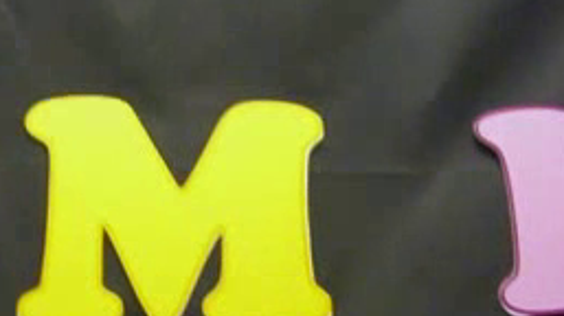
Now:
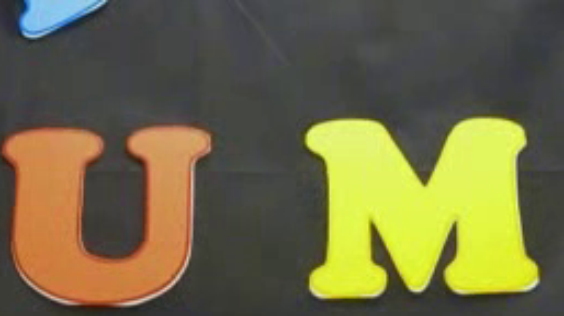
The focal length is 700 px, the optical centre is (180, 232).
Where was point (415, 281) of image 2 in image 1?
[162, 314]
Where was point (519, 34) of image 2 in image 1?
out of view
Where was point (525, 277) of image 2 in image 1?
[313, 313]
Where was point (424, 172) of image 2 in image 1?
[182, 168]
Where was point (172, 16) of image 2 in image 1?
out of view
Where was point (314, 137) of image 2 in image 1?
[38, 117]
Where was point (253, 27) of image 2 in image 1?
out of view
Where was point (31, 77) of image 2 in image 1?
out of view
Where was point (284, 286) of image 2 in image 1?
out of view
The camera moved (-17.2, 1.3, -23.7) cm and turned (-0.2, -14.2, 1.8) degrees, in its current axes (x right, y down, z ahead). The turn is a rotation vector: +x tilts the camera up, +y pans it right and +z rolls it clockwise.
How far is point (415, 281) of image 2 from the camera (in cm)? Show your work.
Same point in image 1: (162, 314)
Lens distortion: too large to triangulate
Estimated depth ≈ 93.3 cm
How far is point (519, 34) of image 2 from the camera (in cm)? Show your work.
Same point in image 1: out of view, so can't triangulate
Estimated depth ≈ 95.8 cm
